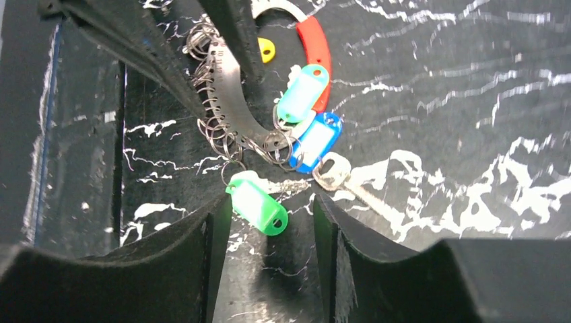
The maximum extent of the green-tagged key at column 302, row 94 is roughly 4.9 cm.
The width of the green-tagged key at column 302, row 94 is 2.2 cm.
Of the yellow key at column 270, row 48 and the silver key at column 334, row 181, the lower depth value goes to the silver key.
